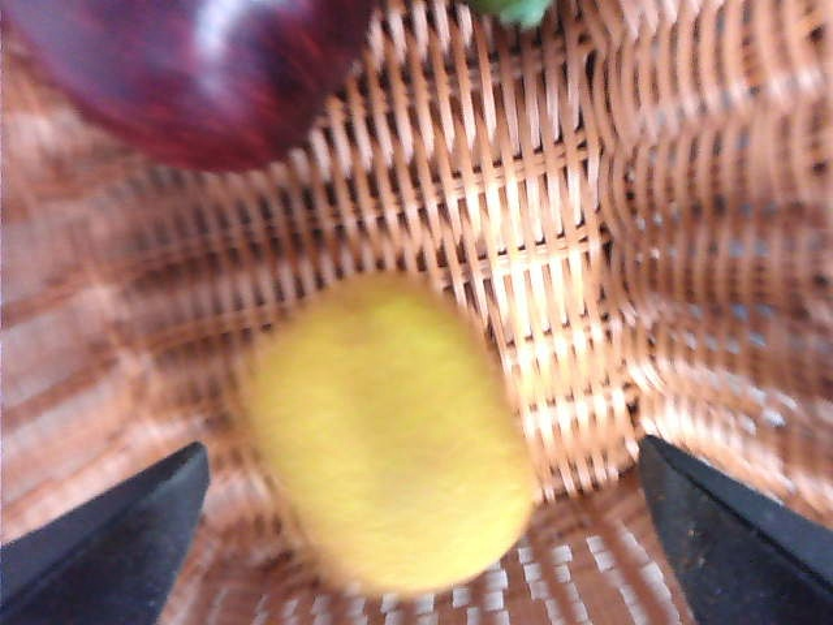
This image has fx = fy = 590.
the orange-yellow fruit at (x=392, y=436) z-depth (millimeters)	116
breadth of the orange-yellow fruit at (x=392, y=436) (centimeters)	5.4
